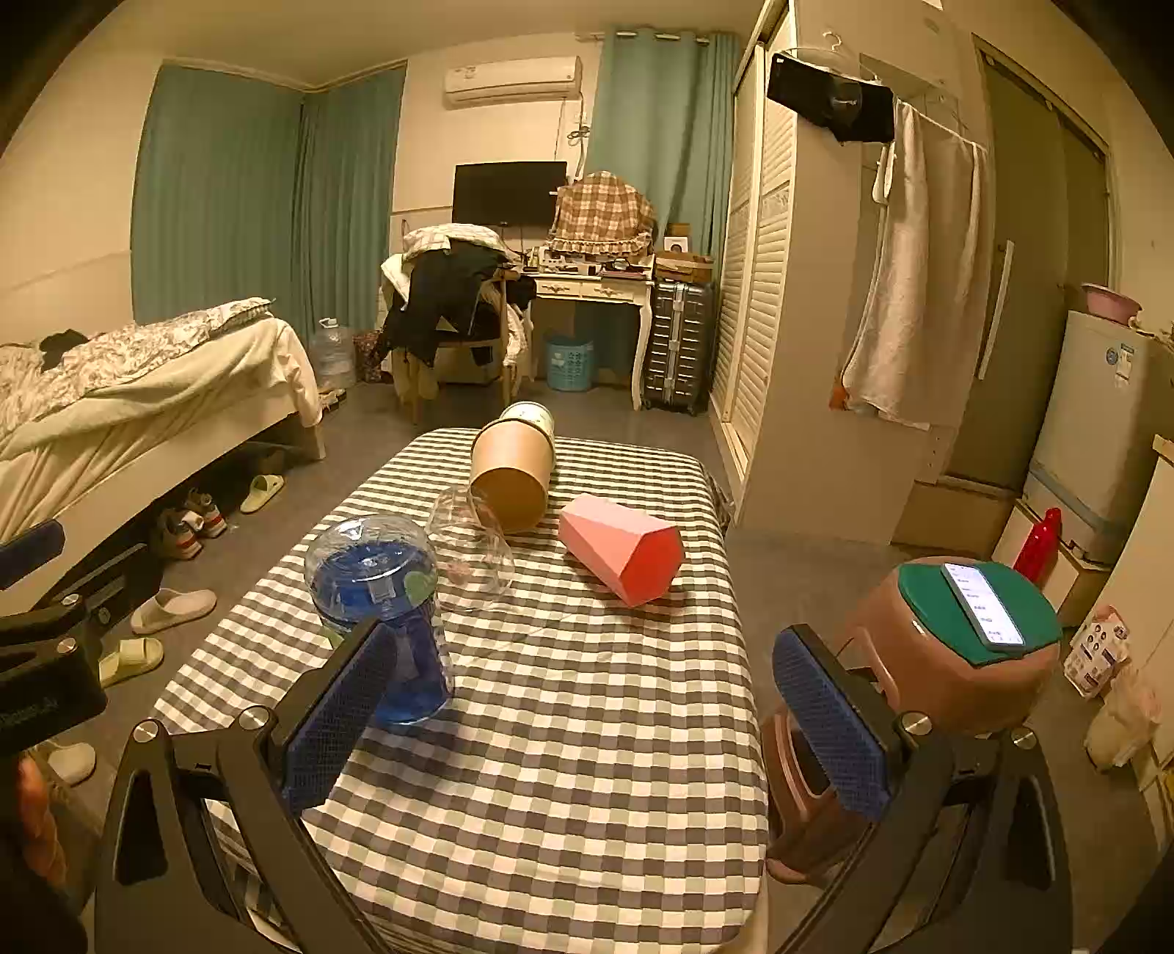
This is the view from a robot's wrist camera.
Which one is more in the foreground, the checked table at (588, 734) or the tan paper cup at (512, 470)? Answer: the checked table
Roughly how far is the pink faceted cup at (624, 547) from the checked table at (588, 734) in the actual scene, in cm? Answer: about 13.5 centimeters
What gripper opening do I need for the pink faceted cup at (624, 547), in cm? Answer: about 6.3 centimeters
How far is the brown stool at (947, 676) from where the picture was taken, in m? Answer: about 0.335 meters
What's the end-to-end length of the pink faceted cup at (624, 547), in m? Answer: about 0.107 meters
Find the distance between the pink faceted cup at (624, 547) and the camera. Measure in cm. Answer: about 32.2 centimeters
